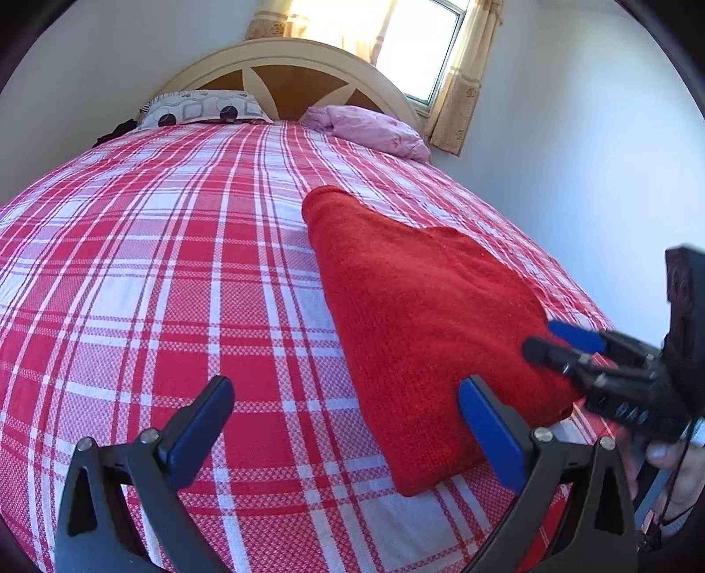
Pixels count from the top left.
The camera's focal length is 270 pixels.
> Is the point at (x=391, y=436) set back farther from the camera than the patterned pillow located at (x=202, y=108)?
no
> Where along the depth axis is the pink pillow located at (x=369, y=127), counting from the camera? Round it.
40 inches
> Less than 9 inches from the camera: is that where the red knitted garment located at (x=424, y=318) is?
yes
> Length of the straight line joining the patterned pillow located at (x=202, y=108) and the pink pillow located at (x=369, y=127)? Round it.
29 inches
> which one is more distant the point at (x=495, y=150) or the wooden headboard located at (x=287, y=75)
the point at (x=495, y=150)
